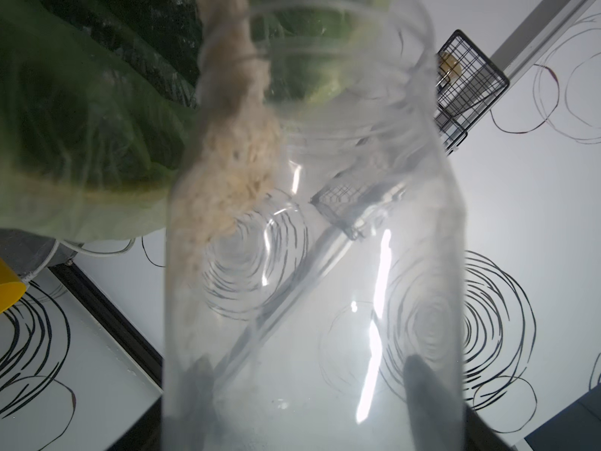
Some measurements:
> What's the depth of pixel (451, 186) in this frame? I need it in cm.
46.3 centimeters.
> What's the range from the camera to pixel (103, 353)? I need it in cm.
55.5 centimeters.
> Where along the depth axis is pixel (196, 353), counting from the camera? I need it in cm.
30.7 centimeters.
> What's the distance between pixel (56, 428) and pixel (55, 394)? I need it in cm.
5.3 centimeters.
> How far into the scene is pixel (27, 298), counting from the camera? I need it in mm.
528 millimeters.
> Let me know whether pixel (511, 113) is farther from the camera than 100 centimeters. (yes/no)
No.
